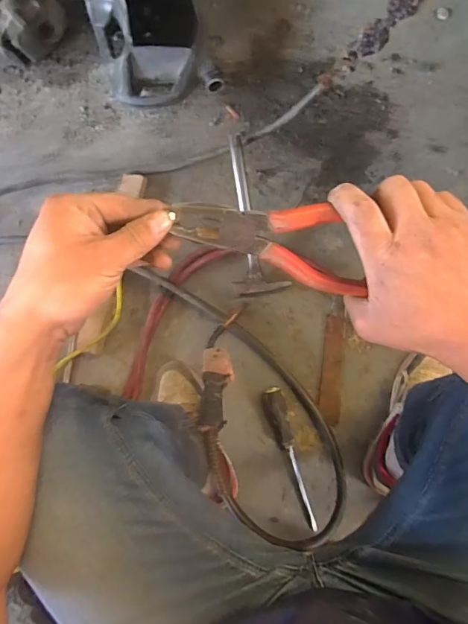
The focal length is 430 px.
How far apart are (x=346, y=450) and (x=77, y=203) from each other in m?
0.657

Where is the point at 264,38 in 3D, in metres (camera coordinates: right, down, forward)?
(0.064, -0.571, 0.899)

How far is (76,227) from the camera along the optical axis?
0.954 ft

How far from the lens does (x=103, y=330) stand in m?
0.846

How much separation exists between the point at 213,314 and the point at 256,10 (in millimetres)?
680

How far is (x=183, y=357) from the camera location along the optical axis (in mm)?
854

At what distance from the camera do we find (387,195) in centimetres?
30.1

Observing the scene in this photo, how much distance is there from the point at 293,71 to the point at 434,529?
2.899ft

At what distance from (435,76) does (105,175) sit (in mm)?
718

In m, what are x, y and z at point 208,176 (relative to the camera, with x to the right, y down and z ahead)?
(-0.054, -0.287, 0.912)

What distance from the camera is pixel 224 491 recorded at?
65.7 cm

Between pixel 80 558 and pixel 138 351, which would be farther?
pixel 138 351

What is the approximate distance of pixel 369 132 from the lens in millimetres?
899

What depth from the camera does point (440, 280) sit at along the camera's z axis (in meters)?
0.291

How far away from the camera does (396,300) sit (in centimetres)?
30.0

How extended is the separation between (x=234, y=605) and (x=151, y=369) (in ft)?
1.611

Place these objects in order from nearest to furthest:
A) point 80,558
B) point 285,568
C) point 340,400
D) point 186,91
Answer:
1. point 80,558
2. point 285,568
3. point 340,400
4. point 186,91

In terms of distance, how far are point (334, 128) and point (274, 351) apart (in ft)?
1.564

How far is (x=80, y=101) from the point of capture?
958mm

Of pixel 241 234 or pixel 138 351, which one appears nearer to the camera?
pixel 241 234

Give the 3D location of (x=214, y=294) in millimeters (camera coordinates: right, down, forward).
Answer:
(-38, -35, 869)

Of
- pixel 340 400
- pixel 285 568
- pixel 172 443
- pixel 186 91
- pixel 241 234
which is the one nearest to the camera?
pixel 241 234

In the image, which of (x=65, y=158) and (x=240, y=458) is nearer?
(x=240, y=458)
